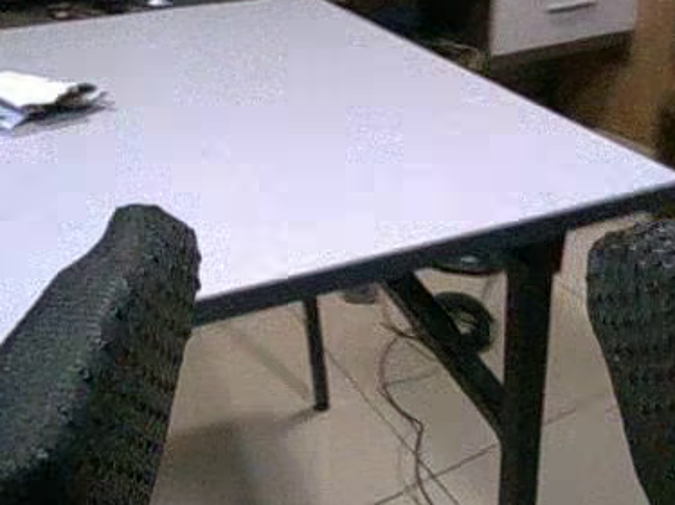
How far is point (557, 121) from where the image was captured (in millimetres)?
543

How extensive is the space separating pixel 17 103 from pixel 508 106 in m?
0.39

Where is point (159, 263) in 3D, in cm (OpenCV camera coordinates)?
(-2.1, 0.1, 8.6)

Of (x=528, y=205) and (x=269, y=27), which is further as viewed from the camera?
(x=269, y=27)

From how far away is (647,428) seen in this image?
88mm

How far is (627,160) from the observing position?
47.7 centimetres

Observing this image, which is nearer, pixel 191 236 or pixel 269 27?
pixel 191 236

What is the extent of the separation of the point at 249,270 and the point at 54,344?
1.037 ft

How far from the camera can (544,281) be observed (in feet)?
1.74

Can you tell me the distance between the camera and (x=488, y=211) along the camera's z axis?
0.43 metres

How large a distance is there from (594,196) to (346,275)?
16.4 cm

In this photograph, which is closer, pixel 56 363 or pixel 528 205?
pixel 56 363

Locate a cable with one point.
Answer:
(420, 437)

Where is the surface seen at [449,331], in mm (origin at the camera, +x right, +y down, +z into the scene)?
(104, 73, 684)

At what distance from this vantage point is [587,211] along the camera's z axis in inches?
18.11

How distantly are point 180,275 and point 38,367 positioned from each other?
0.03 m

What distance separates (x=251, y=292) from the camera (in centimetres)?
38.4

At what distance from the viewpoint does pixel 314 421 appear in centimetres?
125.2
